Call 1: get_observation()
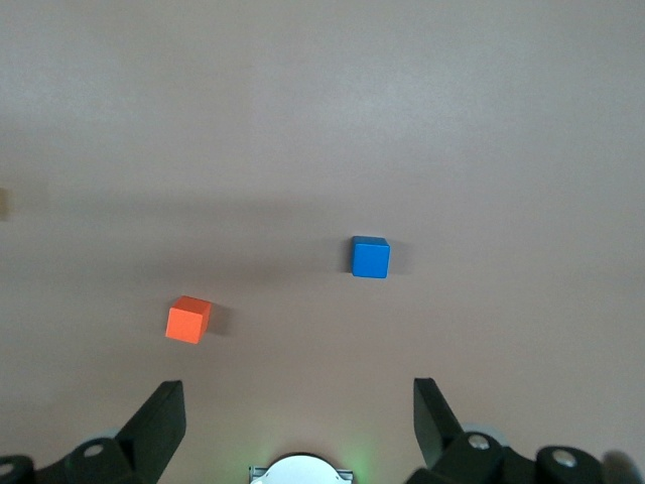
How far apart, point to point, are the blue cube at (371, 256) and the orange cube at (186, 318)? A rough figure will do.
29 cm
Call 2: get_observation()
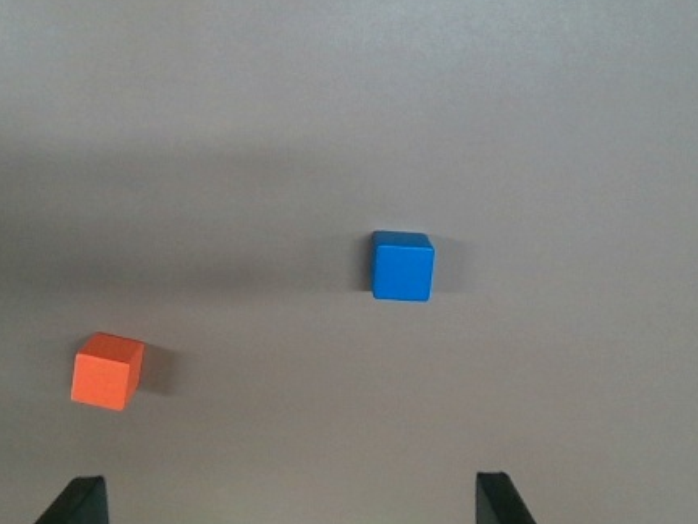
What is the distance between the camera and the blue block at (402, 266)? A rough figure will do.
53 cm
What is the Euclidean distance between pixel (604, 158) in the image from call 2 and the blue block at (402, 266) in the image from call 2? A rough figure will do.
21 cm
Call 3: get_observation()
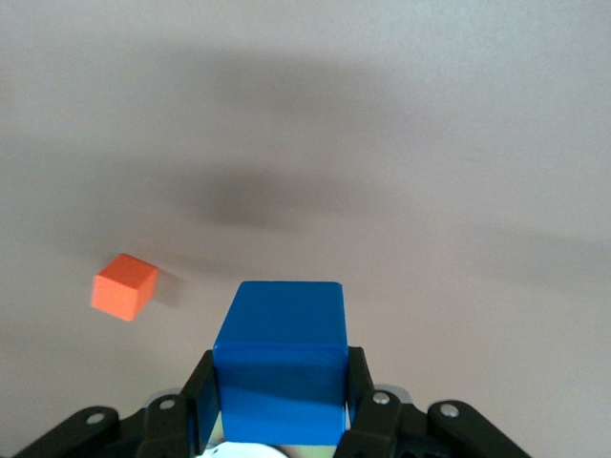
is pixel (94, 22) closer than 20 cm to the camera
No
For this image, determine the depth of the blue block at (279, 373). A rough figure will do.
13 cm
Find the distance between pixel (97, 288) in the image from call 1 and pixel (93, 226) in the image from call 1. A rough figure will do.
10 cm
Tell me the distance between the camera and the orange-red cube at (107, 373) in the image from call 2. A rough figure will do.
56 cm
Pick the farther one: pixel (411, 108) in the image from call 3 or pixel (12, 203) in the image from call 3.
Pixel (12, 203) in the image from call 3
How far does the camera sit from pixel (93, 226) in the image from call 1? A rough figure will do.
59 cm
